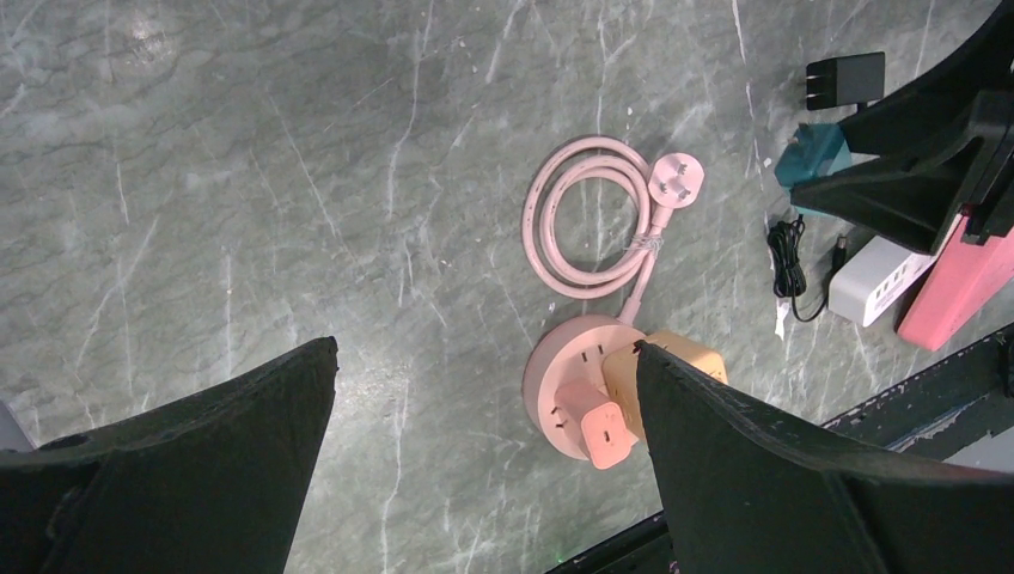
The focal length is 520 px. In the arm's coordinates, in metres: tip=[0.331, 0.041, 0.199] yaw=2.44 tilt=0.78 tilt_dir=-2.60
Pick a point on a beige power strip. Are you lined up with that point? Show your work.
Beige power strip: pixel (702, 353)
Where the gripper would land if lowered straight down: (405, 269)
Gap right in the image ≈ 0.168 m
Gap up in the image ≈ -0.045 m
Image right, in the arm's axes = (cos(yaw), sin(yaw)) = (cos(2.44), sin(2.44)) = (-0.764, 0.645)
Image up, in the arm's axes = (-sin(yaw), cos(yaw)) = (-0.645, -0.764)
Move = gap right × image right + gap up × image up = 0.168 × (-0.764, 0.645) + (-0.045) × (-0.645, -0.764) = (-0.099, 0.143) m
Target = tip + move = (0.331, 0.041) + (-0.099, 0.143) = (0.232, 0.184) m
Length of the move = √((-0.099)² + 0.143²) = 0.174 m
Lined up (within 0.02 m)? 0.174 ≥ 0.02, so no
